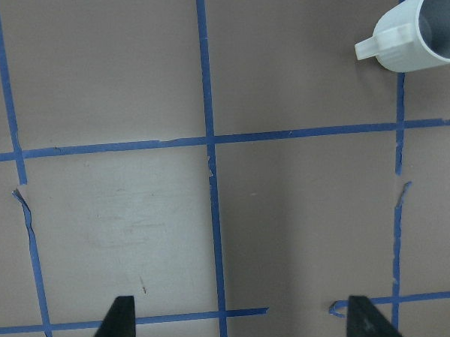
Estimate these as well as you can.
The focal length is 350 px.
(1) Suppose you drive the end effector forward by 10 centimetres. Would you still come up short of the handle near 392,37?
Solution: yes
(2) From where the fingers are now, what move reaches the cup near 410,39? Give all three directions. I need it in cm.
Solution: The displacement from the fingertips to the cup near 410,39 in the end-effector frame is 17.9 centimetres right, 17.3 centimetres up and 19.9 centimetres forward.
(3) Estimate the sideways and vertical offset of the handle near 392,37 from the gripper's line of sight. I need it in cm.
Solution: To face the handle near 392,37 head-on, the hand should translate 16.5 centimetres right and 17.6 centimetres up.
